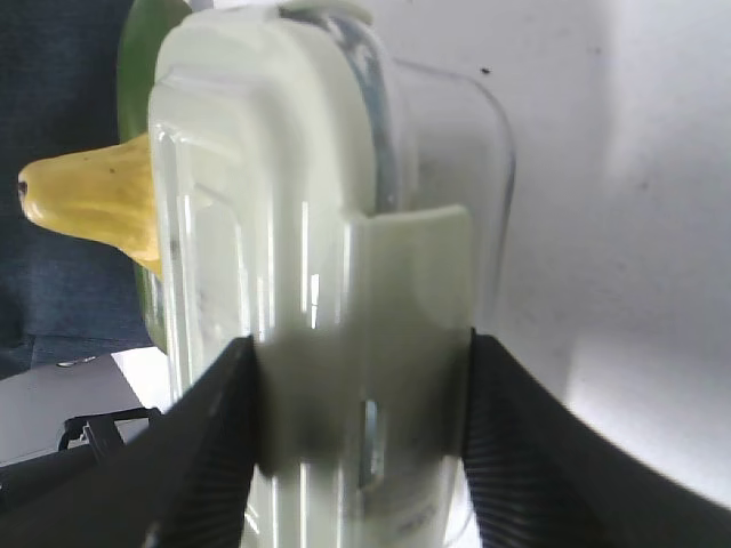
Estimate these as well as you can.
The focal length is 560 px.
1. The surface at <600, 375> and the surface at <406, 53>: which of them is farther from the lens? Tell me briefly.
The surface at <406, 53>, by depth.
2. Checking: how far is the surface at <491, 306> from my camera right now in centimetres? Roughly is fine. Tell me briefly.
14 cm or so.
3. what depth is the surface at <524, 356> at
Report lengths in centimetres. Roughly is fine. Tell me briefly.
Looks like 14 cm.
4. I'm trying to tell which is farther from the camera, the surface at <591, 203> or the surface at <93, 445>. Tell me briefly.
Looks like the surface at <93, 445>.
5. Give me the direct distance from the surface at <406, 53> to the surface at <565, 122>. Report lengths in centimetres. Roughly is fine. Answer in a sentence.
The distance is about 5 cm.
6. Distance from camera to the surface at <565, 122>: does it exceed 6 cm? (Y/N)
Y
